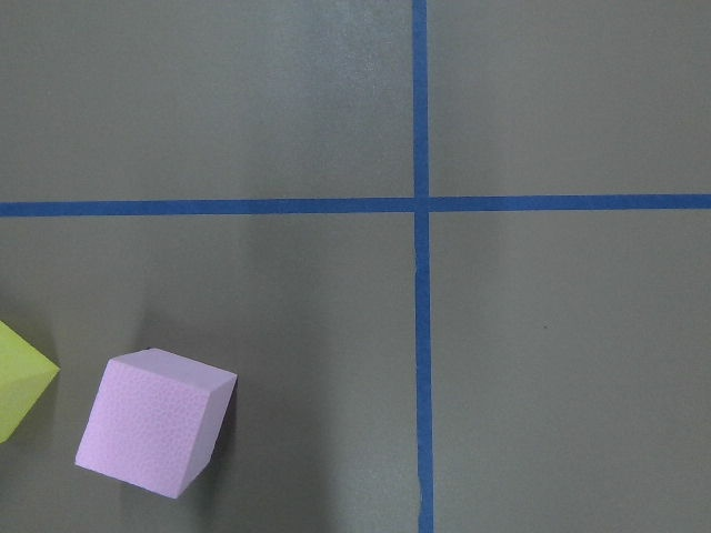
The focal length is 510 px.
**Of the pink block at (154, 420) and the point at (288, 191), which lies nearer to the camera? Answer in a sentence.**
Looking at the pink block at (154, 420) and the point at (288, 191), the camera sits closer to the pink block at (154, 420).

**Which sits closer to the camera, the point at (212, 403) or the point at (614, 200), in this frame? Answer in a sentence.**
Comparing the point at (212, 403) with the point at (614, 200), the nearer to the camera is the point at (212, 403).

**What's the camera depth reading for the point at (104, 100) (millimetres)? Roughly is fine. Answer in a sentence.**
The camera is separated from the point at (104, 100) by 356 millimetres.

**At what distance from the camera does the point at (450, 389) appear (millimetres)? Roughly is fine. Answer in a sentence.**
From the lens, the point at (450, 389) is about 341 millimetres away.

